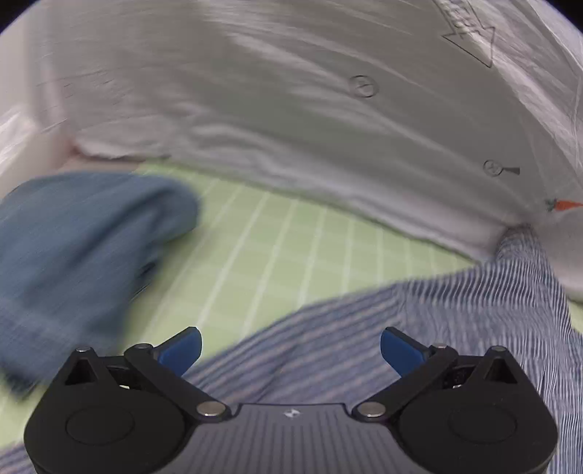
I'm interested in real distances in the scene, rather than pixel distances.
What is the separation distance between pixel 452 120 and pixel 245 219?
26.5 centimetres

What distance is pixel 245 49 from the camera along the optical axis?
235 mm

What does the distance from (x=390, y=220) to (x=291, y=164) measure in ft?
0.491

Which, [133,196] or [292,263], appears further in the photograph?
[292,263]

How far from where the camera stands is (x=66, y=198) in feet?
0.615

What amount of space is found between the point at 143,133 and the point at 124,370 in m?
0.418

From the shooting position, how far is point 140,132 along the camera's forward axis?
0.357 m

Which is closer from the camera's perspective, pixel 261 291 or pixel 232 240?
pixel 261 291

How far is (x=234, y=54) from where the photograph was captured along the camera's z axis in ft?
0.798

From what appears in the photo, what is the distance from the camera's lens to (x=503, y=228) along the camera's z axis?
1.023 ft

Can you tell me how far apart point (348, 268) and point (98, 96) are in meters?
0.497

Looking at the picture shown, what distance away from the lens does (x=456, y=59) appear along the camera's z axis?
170 mm

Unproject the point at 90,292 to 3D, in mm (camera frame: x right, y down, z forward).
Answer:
(-144, 21, 155)

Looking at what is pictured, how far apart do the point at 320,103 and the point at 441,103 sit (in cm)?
13.7

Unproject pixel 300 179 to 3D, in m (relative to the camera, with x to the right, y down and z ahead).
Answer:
(0.011, -0.111, 0.347)

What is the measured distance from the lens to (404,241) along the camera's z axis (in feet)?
1.071

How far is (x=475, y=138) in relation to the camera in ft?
0.765

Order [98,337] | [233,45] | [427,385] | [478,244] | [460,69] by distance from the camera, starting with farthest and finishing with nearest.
[478,244], [233,45], [460,69], [98,337], [427,385]

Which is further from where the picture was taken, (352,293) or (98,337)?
(352,293)

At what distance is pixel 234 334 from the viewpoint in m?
0.212

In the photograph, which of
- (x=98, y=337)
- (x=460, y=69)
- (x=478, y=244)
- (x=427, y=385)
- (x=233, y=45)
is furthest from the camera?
(x=478, y=244)

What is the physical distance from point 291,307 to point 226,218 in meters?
0.134

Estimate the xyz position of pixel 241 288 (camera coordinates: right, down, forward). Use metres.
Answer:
(-0.045, 0.022, 0.243)
